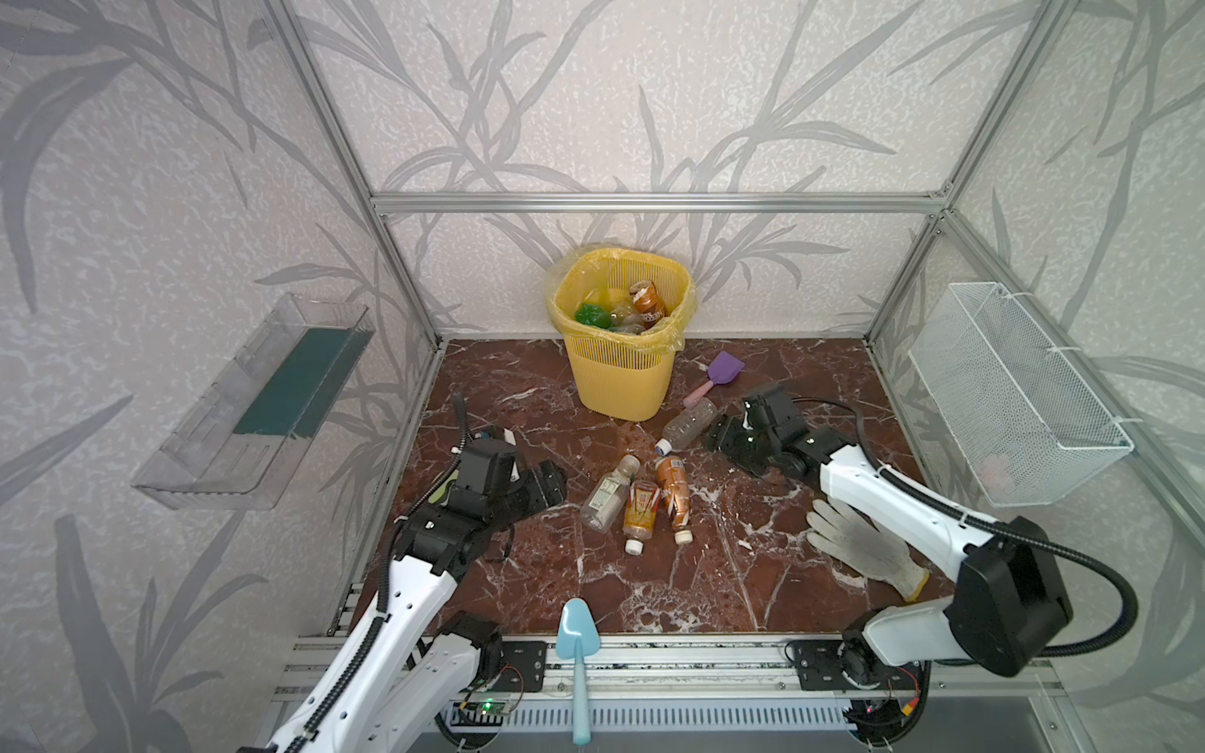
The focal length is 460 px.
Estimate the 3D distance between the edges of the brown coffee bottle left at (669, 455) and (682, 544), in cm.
16.9
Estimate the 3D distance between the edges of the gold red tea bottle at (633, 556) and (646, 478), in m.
0.145
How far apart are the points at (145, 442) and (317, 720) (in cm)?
40.5
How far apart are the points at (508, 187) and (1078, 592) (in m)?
1.222
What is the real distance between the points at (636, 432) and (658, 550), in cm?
27.0
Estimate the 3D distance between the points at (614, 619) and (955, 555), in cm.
55.1
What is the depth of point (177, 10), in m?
0.579
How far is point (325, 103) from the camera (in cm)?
80.9
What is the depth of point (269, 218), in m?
0.732
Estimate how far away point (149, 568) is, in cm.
54.8
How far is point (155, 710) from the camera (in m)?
0.551
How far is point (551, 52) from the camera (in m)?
0.786
